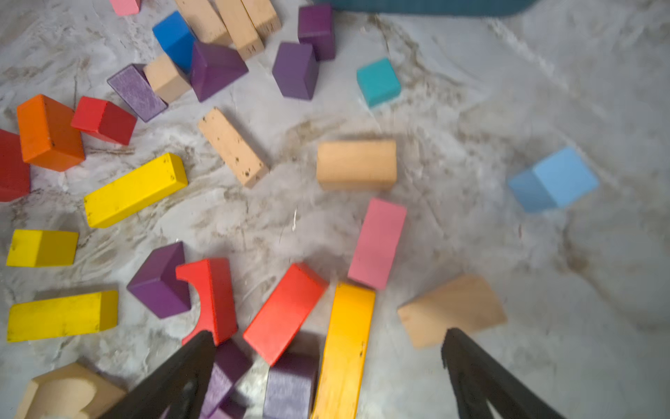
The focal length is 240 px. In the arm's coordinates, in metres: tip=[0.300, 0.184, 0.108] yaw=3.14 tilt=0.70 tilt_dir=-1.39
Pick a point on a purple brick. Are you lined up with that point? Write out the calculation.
Purple brick: pixel (154, 285)
Where the gripper would land if lowered vertically: (347, 308)
Gap right in the picture ≈ -0.146 m
Gap up in the picture ≈ 0.014 m
Picture right, in the arm's axes = (cos(yaw), sin(yaw)) = (cos(3.14), sin(3.14)) = (-1.000, 0.002)
Picture up, in the arm's axes = (-sin(yaw), cos(yaw)) = (-0.002, -1.000)
Move = gap right × picture right + gap up × picture up = -0.146 × (-1.000, 0.002) + 0.014 × (-0.002, -1.000) = (0.146, -0.014) m
Goal = tip + move = (0.300, 0.184) + (0.146, -0.014) = (0.446, 0.170) m
Distance to move = √(0.146² + (-0.014)²) = 0.147 m
Lined up (within 0.02 m)? 0.147 ≥ 0.02, so no
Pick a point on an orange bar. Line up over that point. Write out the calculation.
Orange bar: pixel (52, 147)
Where the gripper would land if lowered vertically: (347, 308)
Gap right in the picture ≈ -0.266 m
Gap up in the picture ≈ 0.125 m
Picture right, in the arm's axes = (cos(yaw), sin(yaw)) = (cos(3.14), sin(3.14)) = (-1.000, 0.002)
Picture up, in the arm's axes = (-sin(yaw), cos(yaw)) = (-0.002, -1.000)
Move = gap right × picture right + gap up × picture up = -0.266 × (-1.000, 0.002) + 0.125 × (-0.002, -1.000) = (0.266, -0.126) m
Goal = tip + move = (0.300, 0.184) + (0.266, -0.126) = (0.566, 0.058) m
Distance to move = √(0.266² + (-0.126)²) = 0.294 m
Already lined up (within 0.02 m)? 0.294 ≥ 0.02, so no
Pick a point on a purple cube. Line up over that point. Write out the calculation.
Purple cube: pixel (296, 66)
Where the gripper would land if lowered vertically: (347, 308)
Gap right in the picture ≈ -0.038 m
Gap up in the picture ≈ 0.178 m
Picture right, in the arm's axes = (cos(yaw), sin(yaw)) = (cos(3.14), sin(3.14)) = (-1.000, 0.002)
Picture up, in the arm's axes = (-sin(yaw), cos(yaw)) = (-0.002, -1.000)
Move = gap right × picture right + gap up × picture up = -0.038 × (-1.000, 0.002) + 0.178 × (-0.002, -1.000) = (0.038, -0.178) m
Goal = tip + move = (0.300, 0.184) + (0.038, -0.178) = (0.338, 0.006) m
Distance to move = √(0.038² + (-0.178)²) = 0.182 m
Already lined up (within 0.02 m)? 0.182 ≥ 0.02, so no
